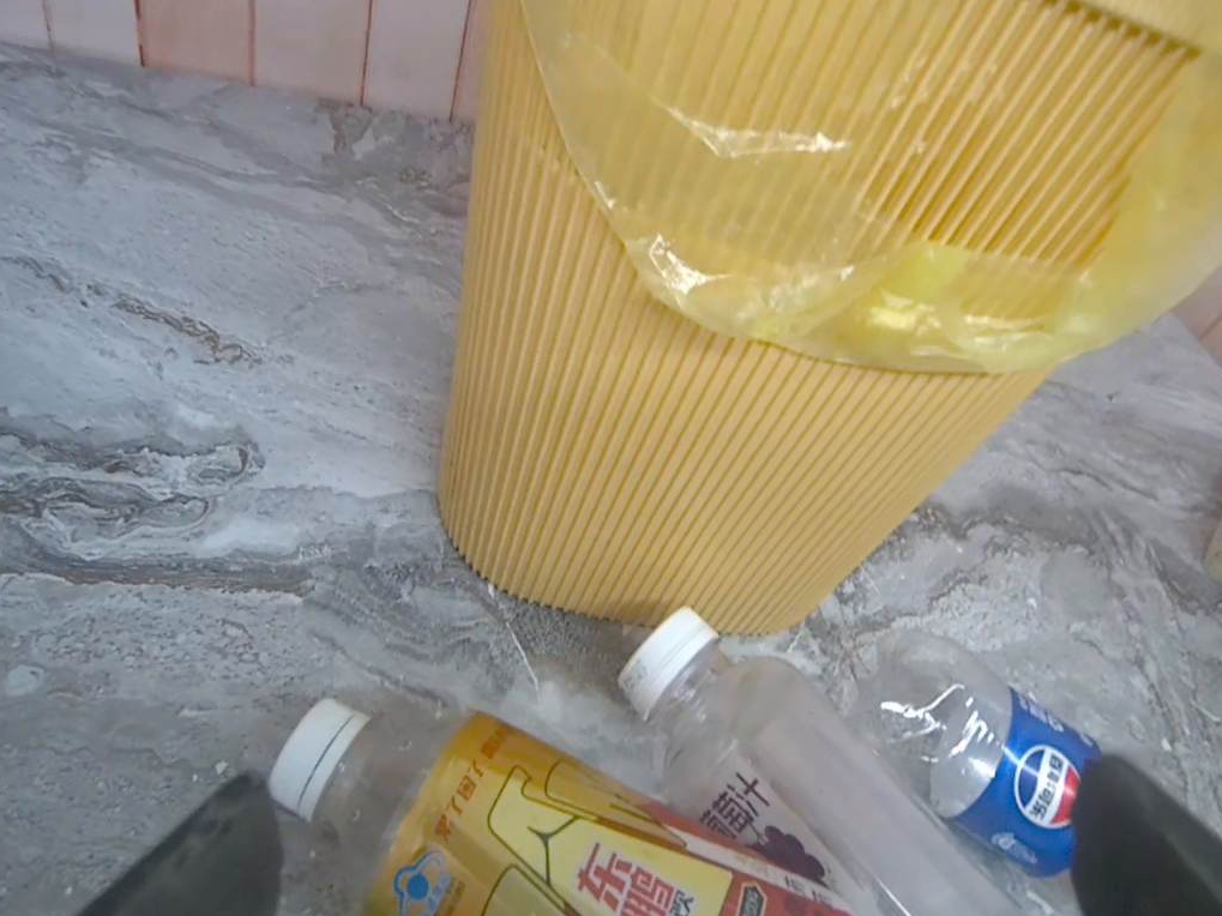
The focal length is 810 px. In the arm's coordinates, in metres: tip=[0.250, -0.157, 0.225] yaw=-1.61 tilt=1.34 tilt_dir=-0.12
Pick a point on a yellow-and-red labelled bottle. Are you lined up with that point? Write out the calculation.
Yellow-and-red labelled bottle: pixel (582, 890)
Spot straight below the gripper: below the image
Error right in the image: about 0.025 m
Error up in the image: about 0.040 m
Image right, in the arm's axes = (cos(yaw), sin(yaw)) = (cos(-1.61), sin(-1.61)) = (-0.039, -0.999)
Image up, in the arm's axes = (-sin(yaw), cos(yaw)) = (0.999, -0.039)
Move = error right * image right + error up * image up = 0.025 * (-0.039, -0.999) + 0.040 * (0.999, -0.039) = (0.039, -0.027) m
Goal = tip + move = (0.250, -0.157) + (0.039, -0.027) = (0.289, -0.184) m
Length of the move = sqrt(0.039^2 + (-0.027)^2) = 0.047 m
Lined up (within 0.02 m)? 0.047 >= 0.02, so no
